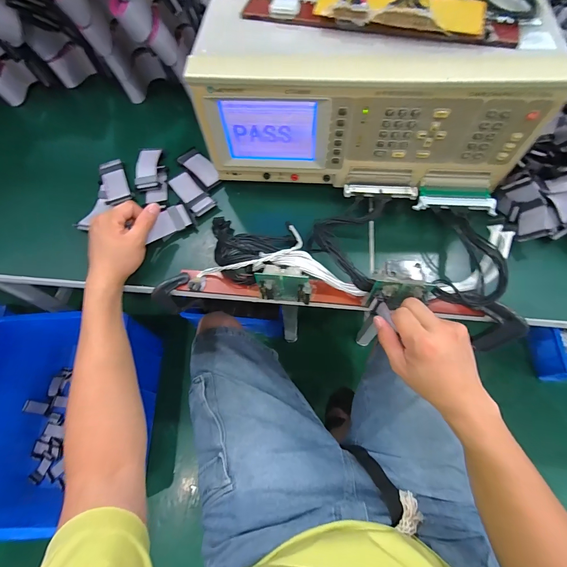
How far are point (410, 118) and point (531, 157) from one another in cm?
24.7

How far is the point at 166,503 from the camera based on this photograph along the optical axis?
3.293 feet

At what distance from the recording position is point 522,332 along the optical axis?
38.5 cm

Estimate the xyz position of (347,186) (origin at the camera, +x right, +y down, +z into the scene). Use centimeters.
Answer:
(9.4, -14.1, 45.4)

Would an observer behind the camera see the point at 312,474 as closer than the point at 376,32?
No

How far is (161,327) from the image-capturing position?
1.191 m

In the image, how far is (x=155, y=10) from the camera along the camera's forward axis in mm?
460

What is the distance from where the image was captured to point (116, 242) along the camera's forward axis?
0.404m

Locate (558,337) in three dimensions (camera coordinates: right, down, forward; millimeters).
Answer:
(881, 174, 996)

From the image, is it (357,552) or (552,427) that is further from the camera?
(552,427)

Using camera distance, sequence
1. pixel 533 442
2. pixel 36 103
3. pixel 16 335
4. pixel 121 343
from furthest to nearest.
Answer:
pixel 533 442
pixel 16 335
pixel 36 103
pixel 121 343

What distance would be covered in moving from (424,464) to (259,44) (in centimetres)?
61.3

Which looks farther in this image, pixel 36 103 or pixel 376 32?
pixel 36 103

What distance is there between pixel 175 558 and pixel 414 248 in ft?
3.707

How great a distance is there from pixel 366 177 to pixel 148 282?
14.43 inches

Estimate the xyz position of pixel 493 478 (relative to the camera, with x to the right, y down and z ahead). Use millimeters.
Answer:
(216, 200, 320)

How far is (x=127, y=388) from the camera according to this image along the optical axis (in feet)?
1.309

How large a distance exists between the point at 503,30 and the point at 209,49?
33.4 cm

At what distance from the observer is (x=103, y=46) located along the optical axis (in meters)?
0.508

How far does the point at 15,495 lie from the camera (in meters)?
0.983

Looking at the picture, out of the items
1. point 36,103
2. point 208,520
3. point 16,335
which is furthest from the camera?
point 16,335

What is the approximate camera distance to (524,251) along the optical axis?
446mm

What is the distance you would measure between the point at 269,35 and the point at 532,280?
48.9 centimetres
